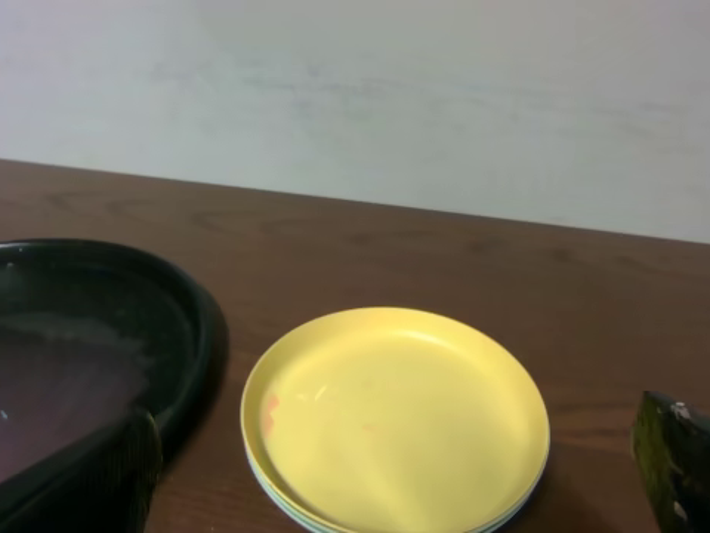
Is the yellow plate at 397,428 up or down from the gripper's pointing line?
Down.
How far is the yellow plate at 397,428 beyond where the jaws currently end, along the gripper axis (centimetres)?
Roughly 15.9 centimetres.
